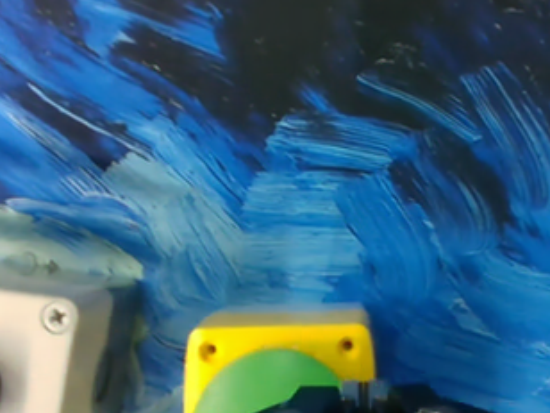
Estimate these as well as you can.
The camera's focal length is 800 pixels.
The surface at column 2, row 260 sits 39cm from the camera.
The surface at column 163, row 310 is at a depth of 38cm.
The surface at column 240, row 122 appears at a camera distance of 38cm.
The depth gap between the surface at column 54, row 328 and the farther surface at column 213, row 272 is 8cm.
